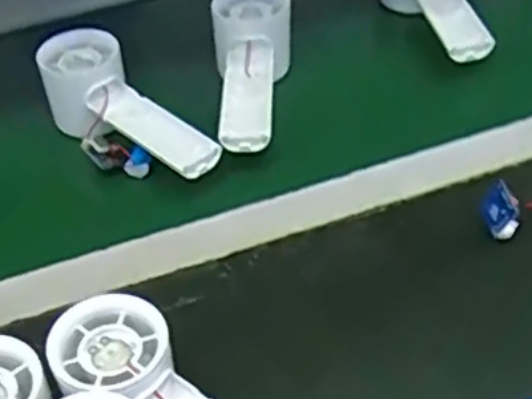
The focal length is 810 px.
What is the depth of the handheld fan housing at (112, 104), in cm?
55.0
